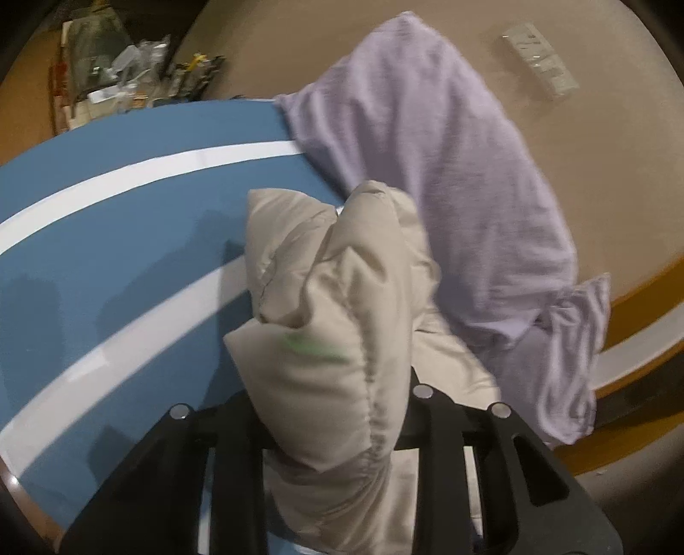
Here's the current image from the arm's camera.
the surface at column 214, row 326 depth estimate (millimetres)	180
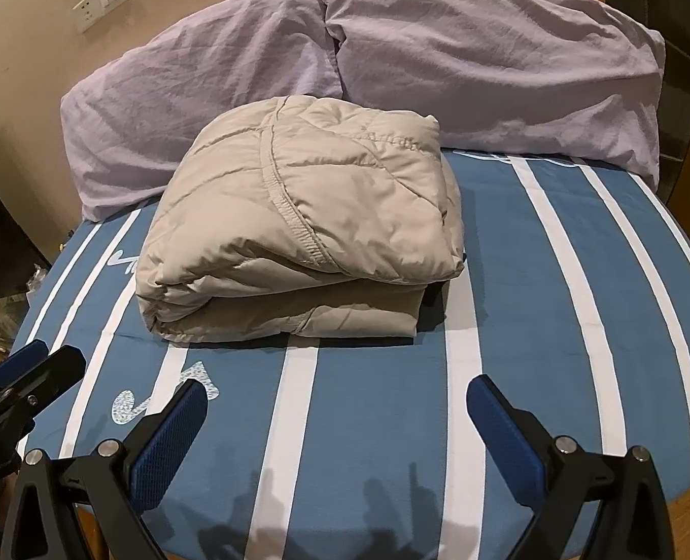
the surface at column 171, row 378 depth estimate (millimetres)	250
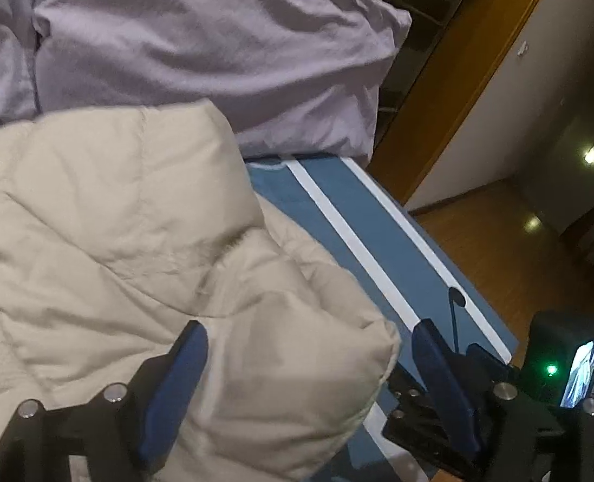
the surface at column 372, row 99 depth estimate (millimetres)	633
